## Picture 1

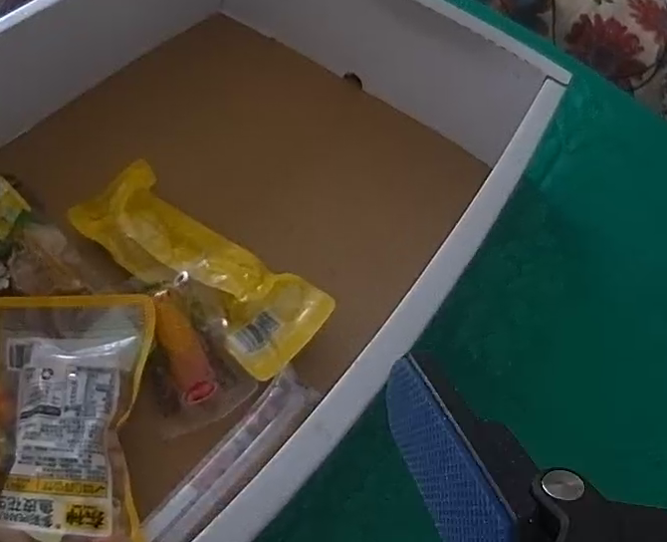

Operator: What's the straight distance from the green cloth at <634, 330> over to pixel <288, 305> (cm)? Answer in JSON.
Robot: {"estimate_cm": 23.7}
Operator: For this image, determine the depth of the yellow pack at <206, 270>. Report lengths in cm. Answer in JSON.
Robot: {"estimate_cm": 30.6}
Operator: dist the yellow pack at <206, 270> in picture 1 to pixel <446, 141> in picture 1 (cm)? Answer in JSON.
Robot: {"estimate_cm": 21.2}
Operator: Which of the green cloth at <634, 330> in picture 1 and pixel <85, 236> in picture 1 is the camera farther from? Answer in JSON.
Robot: {"estimate": "green cloth at <634, 330> in picture 1"}
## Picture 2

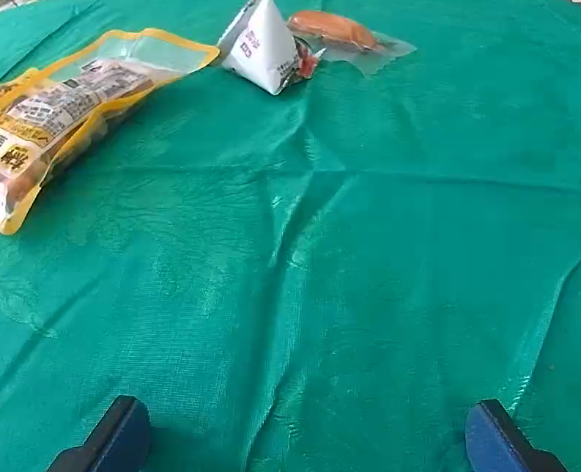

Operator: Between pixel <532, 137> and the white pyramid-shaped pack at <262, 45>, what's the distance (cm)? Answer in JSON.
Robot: {"estimate_cm": 14.9}
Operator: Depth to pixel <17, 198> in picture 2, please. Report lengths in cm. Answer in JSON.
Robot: {"estimate_cm": 16.5}
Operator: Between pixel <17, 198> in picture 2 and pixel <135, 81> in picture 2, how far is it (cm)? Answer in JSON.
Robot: {"estimate_cm": 8.7}
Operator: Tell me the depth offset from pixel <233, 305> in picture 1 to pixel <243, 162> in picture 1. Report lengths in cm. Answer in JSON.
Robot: {"estimate_cm": 7.4}
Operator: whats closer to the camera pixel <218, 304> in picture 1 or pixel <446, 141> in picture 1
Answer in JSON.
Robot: {"estimate": "pixel <218, 304> in picture 1"}
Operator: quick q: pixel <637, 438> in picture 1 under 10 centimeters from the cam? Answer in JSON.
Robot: {"estimate": false}
